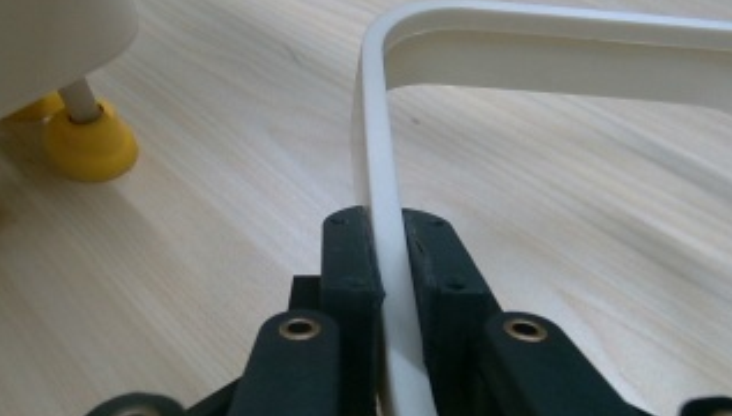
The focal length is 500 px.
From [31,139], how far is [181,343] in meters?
0.146

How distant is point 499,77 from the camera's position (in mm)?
198

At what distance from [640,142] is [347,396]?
0.245 meters

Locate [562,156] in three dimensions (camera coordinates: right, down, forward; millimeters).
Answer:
(98, -26, 257)

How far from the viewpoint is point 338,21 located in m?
0.324

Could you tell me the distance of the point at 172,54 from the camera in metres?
0.296

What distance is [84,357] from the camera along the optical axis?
178 mm

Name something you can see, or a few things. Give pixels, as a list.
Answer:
- white rounded ring [589,38]

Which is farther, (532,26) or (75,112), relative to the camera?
(75,112)

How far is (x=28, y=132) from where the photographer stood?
24.8 centimetres

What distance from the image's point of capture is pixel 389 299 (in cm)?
8.5

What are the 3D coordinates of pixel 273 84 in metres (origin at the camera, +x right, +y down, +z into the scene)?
(-0.053, -0.070, 0.282)

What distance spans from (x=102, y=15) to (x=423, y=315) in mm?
152

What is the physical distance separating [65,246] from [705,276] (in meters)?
0.271

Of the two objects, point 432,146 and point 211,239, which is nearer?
point 211,239

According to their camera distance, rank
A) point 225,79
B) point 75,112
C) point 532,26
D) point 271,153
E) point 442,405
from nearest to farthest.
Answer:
point 442,405 → point 532,26 → point 75,112 → point 271,153 → point 225,79

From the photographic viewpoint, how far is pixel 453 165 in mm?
250

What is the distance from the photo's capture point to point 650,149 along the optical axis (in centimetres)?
26.3
